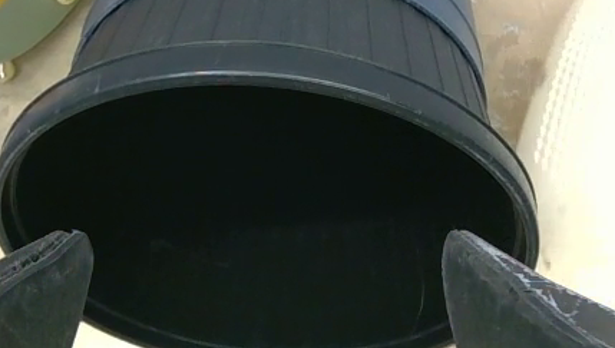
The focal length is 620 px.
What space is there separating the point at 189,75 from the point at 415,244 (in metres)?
0.20

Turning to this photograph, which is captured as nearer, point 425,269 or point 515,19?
point 425,269

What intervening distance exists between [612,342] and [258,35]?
0.15 m

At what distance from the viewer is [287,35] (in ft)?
0.69

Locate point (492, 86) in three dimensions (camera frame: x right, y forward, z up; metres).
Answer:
(0.172, 0.574, 0.082)

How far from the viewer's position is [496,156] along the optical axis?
0.22 metres

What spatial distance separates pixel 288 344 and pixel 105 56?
0.21 meters

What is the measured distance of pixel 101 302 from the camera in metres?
0.34

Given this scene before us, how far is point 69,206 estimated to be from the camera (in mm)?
316

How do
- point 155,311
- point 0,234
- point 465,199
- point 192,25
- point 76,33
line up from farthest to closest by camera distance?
point 76,33 → point 155,311 → point 465,199 → point 0,234 → point 192,25

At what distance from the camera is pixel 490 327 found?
115 millimetres

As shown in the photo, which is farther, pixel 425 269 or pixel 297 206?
pixel 297 206

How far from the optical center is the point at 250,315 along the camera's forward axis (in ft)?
1.23

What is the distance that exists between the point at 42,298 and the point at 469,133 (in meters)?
0.14

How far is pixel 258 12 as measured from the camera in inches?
8.62

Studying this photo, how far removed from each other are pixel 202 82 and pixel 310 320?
21.4cm

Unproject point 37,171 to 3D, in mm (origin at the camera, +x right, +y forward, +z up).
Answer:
(-118, 267, 1)

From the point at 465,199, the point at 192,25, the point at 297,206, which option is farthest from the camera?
the point at 297,206

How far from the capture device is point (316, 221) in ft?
1.30

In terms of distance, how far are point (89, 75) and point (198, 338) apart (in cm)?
20.6

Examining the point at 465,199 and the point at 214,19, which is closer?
the point at 214,19

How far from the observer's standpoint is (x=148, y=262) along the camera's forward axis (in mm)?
369

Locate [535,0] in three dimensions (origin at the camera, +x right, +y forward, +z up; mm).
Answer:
(225, 606, 172)
